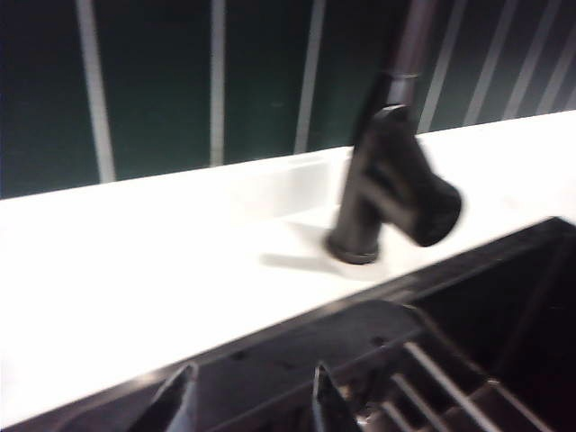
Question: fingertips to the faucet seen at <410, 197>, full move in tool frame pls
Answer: right 7.3 centimetres / down 2.2 centimetres / forward 14.2 centimetres

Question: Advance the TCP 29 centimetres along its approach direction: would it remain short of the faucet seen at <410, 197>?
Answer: nope

